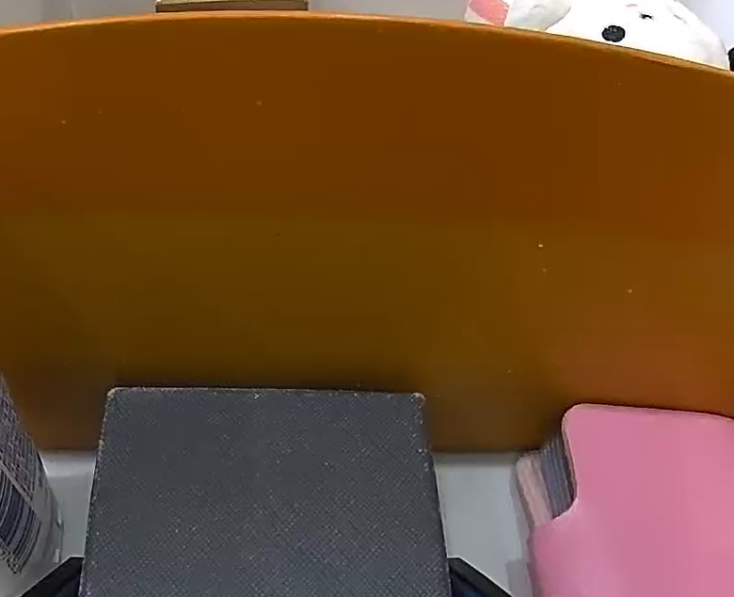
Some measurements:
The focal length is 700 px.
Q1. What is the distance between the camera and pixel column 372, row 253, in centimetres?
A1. 13.0 centimetres

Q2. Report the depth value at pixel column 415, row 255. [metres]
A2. 0.131 metres

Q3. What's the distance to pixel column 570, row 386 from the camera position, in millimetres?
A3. 164 millimetres

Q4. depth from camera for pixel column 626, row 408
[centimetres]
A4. 17.0 centimetres

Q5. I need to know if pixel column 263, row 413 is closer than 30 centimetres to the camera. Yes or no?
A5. Yes

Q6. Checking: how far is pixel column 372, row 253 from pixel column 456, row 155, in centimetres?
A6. 2.5 centimetres

